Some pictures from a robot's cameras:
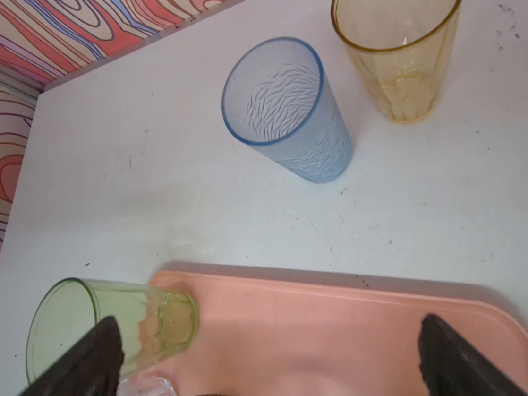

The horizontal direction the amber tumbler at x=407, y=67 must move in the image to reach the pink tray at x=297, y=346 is left.
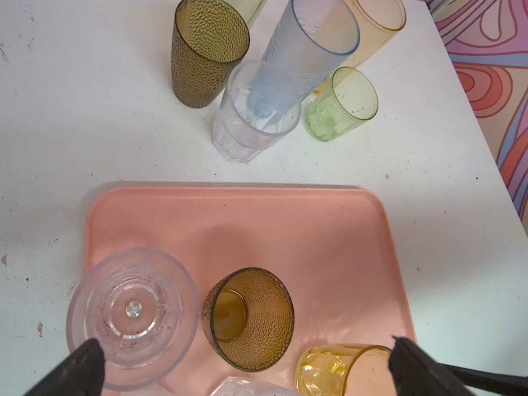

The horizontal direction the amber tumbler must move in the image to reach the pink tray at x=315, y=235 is right.
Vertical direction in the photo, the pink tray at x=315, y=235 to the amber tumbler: up.
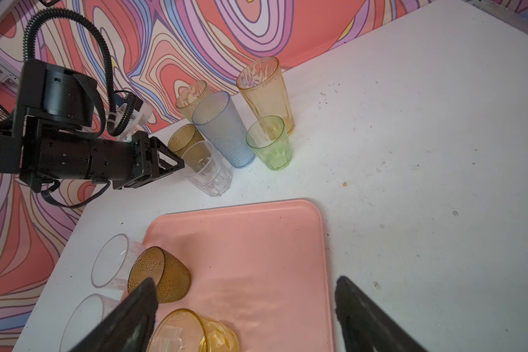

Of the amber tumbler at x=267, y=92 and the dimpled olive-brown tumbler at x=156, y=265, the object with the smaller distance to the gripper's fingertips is the dimpled olive-brown tumbler.
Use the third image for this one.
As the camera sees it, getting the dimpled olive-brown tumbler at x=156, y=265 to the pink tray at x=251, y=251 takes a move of 14.4 cm to the right, 1.0 cm up and 2.6 cm forward.
